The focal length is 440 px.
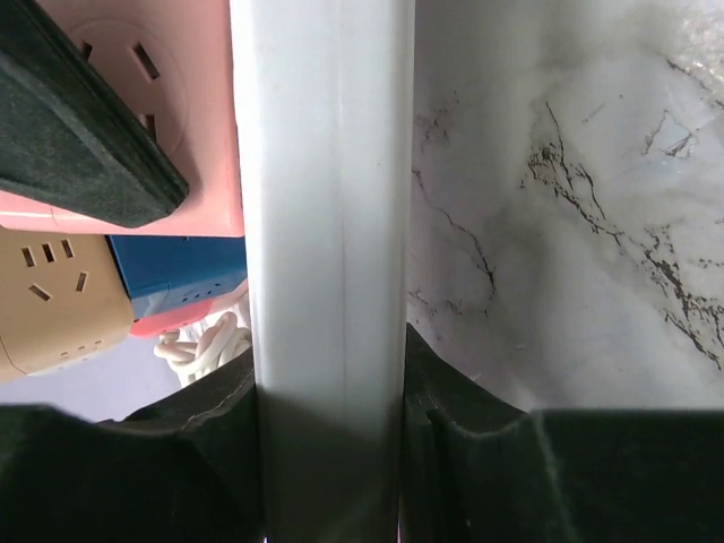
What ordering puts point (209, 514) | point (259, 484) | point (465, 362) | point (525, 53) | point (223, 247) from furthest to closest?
point (223, 247), point (465, 362), point (525, 53), point (259, 484), point (209, 514)

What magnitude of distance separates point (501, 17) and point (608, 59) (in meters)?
0.032

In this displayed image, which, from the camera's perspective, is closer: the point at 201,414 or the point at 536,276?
the point at 201,414

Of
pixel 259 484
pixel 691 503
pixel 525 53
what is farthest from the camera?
pixel 525 53

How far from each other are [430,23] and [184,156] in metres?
0.091

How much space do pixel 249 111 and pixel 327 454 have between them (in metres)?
0.058

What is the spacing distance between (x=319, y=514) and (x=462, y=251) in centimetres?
9.4

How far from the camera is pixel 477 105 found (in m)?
0.130

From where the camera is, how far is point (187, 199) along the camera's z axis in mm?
92

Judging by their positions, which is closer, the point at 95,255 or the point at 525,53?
the point at 525,53

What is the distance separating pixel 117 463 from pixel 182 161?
0.203 feet

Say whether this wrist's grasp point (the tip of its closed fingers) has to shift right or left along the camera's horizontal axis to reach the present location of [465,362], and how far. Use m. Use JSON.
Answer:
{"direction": "right", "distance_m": 0.042}

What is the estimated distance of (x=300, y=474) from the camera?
80 millimetres

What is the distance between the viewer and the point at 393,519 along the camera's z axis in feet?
0.282

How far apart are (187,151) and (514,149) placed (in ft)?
0.282

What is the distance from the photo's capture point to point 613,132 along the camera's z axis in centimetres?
10.2

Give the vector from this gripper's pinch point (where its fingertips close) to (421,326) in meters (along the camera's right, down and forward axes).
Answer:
(0.028, 0.001, 0.025)

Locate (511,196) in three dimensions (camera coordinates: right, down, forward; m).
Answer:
(0.043, -0.023, 0.128)

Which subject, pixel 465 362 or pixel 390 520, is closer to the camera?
pixel 390 520

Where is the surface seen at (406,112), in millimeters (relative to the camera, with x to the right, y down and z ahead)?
(6, -25, 67)

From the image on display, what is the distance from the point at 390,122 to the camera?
6.6 cm

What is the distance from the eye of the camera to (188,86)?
0.081 metres

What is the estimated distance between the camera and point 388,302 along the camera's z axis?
0.073 m

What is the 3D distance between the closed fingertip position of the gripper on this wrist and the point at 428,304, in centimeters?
3.7

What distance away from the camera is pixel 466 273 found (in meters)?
0.149

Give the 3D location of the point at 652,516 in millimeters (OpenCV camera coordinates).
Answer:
(19, 16, 29)

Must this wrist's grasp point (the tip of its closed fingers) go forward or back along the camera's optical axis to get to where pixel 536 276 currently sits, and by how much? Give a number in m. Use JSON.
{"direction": "back", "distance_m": 0.021}
